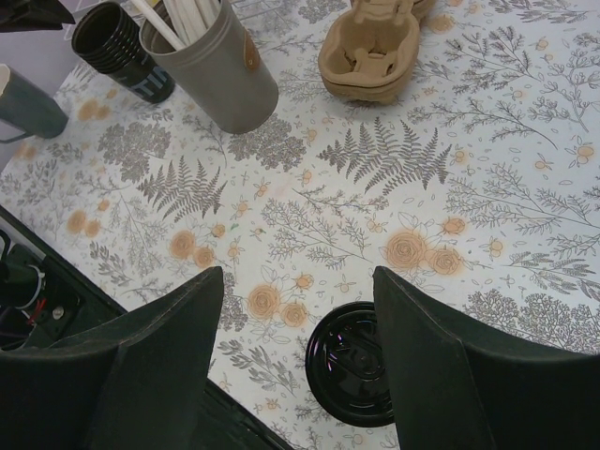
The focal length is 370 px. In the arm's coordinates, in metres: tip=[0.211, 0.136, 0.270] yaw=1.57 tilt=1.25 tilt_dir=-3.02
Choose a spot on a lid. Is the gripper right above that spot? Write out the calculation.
Lid: pixel (347, 377)
Where the gripper would land: (365, 319)
Offset right in the image ≈ -0.017 m
Offset up in the image ≈ -0.042 m
Image right, in the arm's axes = (cos(yaw), sin(yaw)) = (cos(1.57), sin(1.57)) = (0.001, 1.000)
Image up, in the arm's axes = (-sin(yaw), cos(yaw)) = (-1.000, 0.001)
Move = offset right × image right + offset up × image up = -0.017 × (0.001, 1.000) + (-0.042) × (-1.000, 0.001) = (0.042, -0.017) m
New position = tip + move = (0.211, 0.136) + (0.042, -0.017) = (0.253, 0.119) m
Length of the move = √(0.042² + (-0.017)²) = 0.045 m
Lined up (within 0.02 m)? 0.045 ≥ 0.02, so no
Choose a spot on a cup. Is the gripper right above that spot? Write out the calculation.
Cup: pixel (219, 69)
Where the gripper would land: (365, 319)
Offset right in the image ≈ -0.148 m
Offset up in the image ≈ 0.280 m
Image right, in the arm's axes = (cos(yaw), sin(yaw)) = (cos(1.57), sin(1.57)) = (0.001, 1.000)
Image up, in the arm's axes = (-sin(yaw), cos(yaw)) = (-1.000, 0.001)
Move = offset right × image right + offset up × image up = -0.148 × (0.001, 1.000) + 0.280 × (-1.000, 0.001) = (-0.280, -0.148) m
New position = tip + move = (0.211, 0.136) + (-0.280, -0.148) = (-0.069, -0.012) m
Length of the move = √((-0.280)² + (-0.148)²) = 0.317 m
Lined up (within 0.02 m)? 0.317 ≥ 0.02, so no
